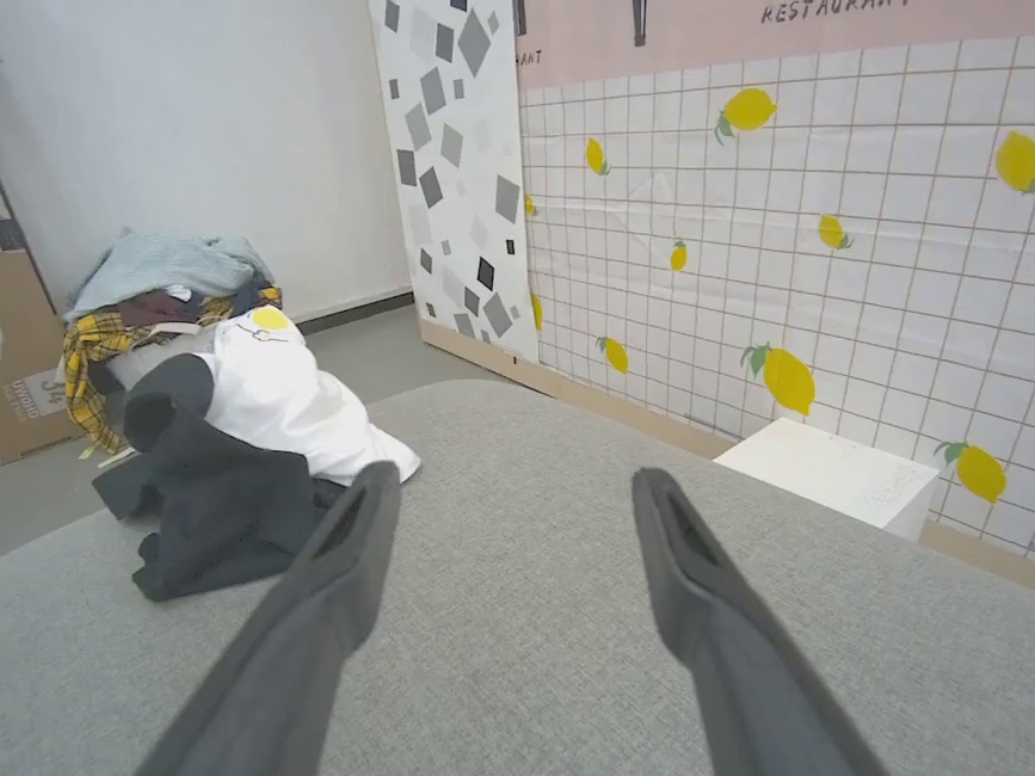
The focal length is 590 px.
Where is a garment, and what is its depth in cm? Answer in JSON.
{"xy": [216, 266], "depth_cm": 138.8}
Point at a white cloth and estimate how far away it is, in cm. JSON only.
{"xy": [285, 407], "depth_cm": 35.8}
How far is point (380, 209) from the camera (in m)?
2.02
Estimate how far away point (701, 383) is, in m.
1.01
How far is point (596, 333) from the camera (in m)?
1.18
